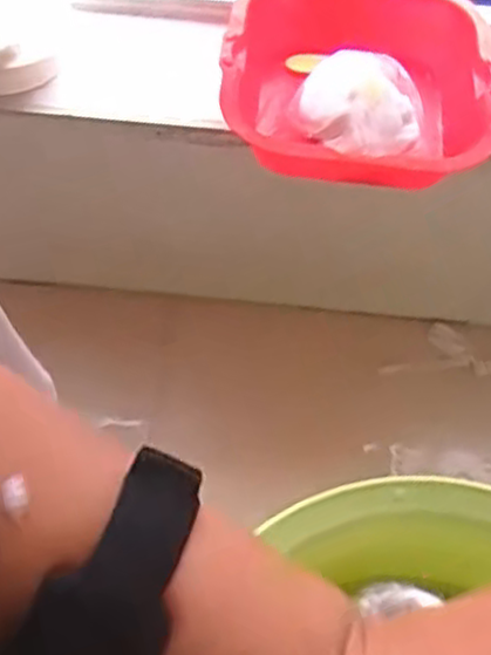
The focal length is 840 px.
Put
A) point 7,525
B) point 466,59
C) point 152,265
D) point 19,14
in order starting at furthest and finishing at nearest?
point 152,265 > point 19,14 > point 466,59 > point 7,525

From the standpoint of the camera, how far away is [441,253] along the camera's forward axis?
707 mm

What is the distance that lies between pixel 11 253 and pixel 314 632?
57.9 centimetres

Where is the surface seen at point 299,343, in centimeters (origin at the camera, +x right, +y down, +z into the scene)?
(4.9, 1.3, 77.3)

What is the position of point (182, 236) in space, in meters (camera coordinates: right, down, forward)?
(-0.054, -0.079, 0.717)

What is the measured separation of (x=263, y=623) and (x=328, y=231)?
48.7 cm

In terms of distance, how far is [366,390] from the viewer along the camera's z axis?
2.504 feet

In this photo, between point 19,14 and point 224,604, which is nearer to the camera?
point 224,604

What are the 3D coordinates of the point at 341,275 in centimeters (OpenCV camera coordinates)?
(8.4, -4.6, 74.0)

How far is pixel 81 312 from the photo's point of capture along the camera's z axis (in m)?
0.785

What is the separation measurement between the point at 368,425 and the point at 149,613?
0.560 meters

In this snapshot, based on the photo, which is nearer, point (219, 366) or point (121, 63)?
point (121, 63)

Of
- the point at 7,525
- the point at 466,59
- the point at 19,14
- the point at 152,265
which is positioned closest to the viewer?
the point at 7,525

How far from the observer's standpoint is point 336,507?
0.569 m

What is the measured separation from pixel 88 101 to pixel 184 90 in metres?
0.091

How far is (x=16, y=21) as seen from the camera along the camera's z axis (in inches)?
26.41

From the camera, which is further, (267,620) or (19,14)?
(19,14)

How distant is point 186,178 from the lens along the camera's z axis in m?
0.646

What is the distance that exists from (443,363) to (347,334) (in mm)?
89

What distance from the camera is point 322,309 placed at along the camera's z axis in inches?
30.60

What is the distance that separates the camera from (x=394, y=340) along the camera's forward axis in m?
0.770

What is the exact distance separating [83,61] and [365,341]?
34.9 centimetres

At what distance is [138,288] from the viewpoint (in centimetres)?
77.8
